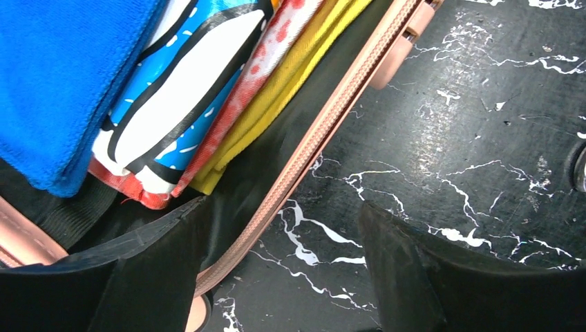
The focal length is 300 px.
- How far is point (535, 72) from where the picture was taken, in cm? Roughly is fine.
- 20 cm
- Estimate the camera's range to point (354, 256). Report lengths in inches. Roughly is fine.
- 9 in
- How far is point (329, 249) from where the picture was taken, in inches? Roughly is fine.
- 9 in
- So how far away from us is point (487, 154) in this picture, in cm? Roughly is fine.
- 21 cm
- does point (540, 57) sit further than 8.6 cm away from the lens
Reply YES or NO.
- YES
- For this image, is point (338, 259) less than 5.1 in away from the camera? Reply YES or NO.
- NO
